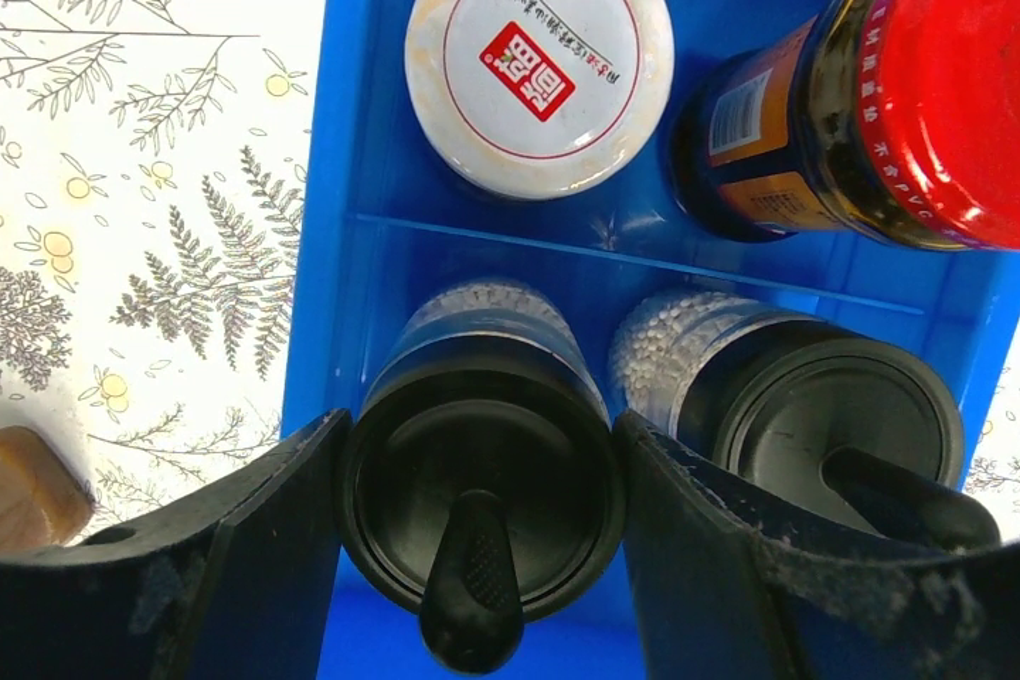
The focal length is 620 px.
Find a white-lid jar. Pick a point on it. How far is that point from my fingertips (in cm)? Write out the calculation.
Where the fingertips would meet: pixel (481, 422), depth ~ 14.9 cm
White-lid jar: pixel (539, 77), depth ~ 13.7 cm
Forward = object depth - fingertip depth = 13.7 - 14.9 = -1.2 cm
Right of the fingertips ~ 1.3 cm
Down from the fingertips ~ -7.9 cm
Total distance = sqrt(forward**2 + right**2 + down**2) = sqrt((-1.2)**2 + 1.3**2 + (-7.9)**2) = 8.1 cm
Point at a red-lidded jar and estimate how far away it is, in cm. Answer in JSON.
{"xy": [890, 128], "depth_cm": 10.6}
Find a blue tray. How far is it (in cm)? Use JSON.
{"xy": [592, 255], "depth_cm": 23.9}
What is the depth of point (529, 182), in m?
0.142
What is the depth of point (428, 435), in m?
0.119
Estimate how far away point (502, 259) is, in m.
0.240
